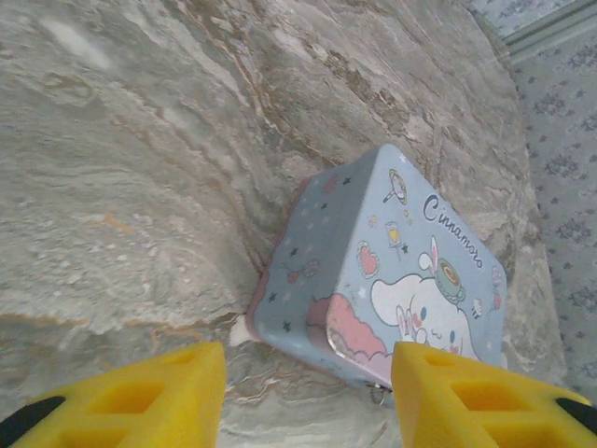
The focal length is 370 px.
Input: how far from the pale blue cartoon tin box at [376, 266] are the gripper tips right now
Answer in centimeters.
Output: 10.9
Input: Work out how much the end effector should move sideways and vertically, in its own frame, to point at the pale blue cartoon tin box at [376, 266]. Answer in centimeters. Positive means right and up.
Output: 3.6, -3.2
